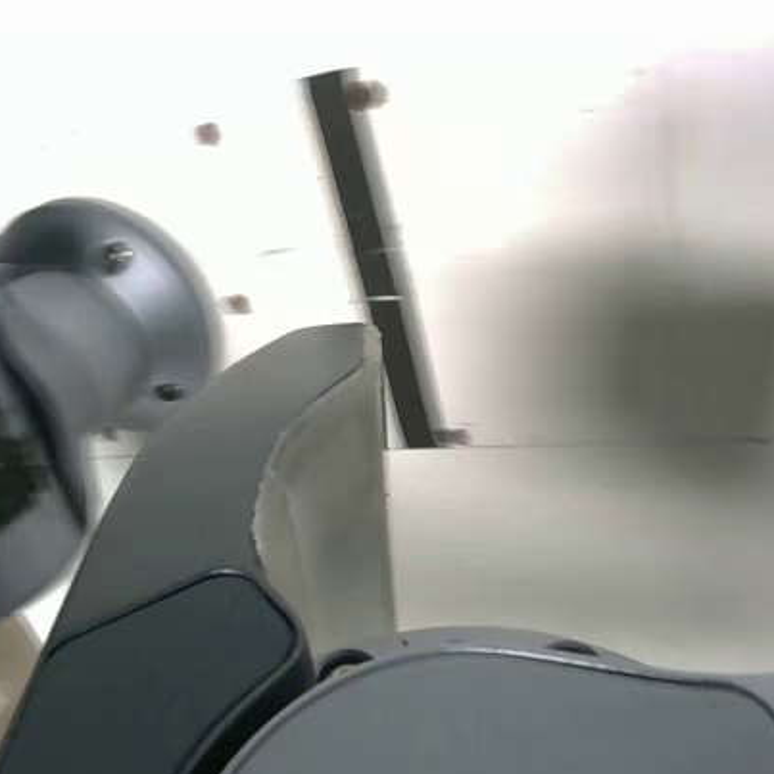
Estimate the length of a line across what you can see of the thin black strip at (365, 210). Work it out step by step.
True size ≈ 14.8 cm
Opposite edges: (329, 74), (429, 447)
Size in pixels = sqrt((429 - 329)^2 + (447 - 74)^2) = 386 px
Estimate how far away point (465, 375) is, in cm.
29.1
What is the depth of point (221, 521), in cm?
7.9
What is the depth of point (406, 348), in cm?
29.2
